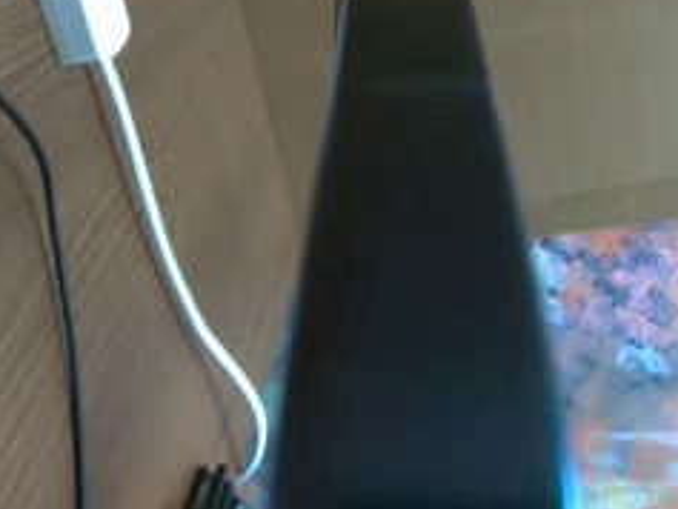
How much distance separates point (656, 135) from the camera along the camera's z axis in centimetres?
91.8

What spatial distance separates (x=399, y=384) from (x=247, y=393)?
662mm

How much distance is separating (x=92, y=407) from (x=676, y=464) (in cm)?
84.3

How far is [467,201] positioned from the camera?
64mm

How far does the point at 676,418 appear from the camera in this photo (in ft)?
3.59

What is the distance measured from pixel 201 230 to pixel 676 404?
66.0 centimetres

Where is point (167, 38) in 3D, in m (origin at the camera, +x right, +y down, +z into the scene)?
(-0.125, -0.159, 0.687)

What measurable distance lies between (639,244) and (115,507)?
66.1cm

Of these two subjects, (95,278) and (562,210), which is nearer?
(95,278)

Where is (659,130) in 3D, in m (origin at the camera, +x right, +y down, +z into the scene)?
(0.325, -0.126, 0.914)

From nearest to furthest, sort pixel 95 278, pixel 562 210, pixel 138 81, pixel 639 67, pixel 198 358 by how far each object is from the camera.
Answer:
pixel 95 278
pixel 138 81
pixel 198 358
pixel 639 67
pixel 562 210

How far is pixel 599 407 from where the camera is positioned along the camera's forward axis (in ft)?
3.60

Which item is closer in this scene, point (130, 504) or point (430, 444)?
point (430, 444)

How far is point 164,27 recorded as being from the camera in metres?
0.68

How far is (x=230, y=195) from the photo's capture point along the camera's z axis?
784 millimetres

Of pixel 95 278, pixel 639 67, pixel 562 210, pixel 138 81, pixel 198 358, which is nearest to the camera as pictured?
pixel 95 278

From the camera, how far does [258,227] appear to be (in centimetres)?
84.8

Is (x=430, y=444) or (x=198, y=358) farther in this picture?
(x=198, y=358)

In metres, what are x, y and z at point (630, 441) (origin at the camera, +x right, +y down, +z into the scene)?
(0.354, 0.226, 1.116)

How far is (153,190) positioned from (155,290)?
2.72 inches

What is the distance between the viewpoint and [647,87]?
2.934 feet

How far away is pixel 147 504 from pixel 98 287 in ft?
0.44

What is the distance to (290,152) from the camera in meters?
0.98
